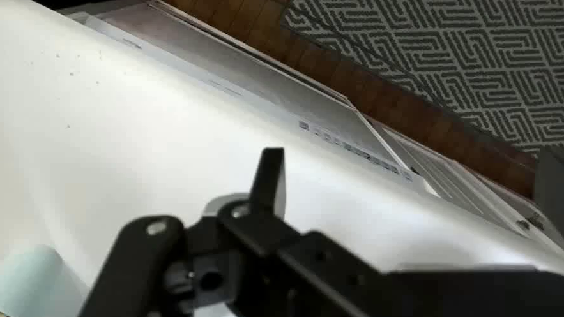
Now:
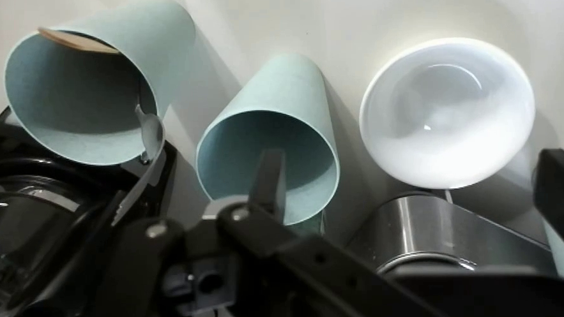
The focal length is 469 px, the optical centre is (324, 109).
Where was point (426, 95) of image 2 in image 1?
hidden
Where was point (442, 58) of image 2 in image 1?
hidden
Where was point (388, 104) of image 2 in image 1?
hidden
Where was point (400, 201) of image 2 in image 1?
out of view
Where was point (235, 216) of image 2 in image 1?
on the gripper
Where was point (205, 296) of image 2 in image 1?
on the gripper
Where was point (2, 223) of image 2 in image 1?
out of view
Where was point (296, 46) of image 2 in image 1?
hidden
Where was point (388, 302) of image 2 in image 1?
on the gripper
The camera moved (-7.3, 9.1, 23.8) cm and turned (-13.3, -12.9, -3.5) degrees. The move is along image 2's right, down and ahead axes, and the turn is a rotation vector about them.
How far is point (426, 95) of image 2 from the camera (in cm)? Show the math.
Same point in image 1: hidden, so can't triangulate
Depth by eye ≈ 39.2 cm
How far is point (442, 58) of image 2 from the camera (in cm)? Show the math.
Same point in image 1: hidden, so can't triangulate
Depth by eye ≈ 36.6 cm
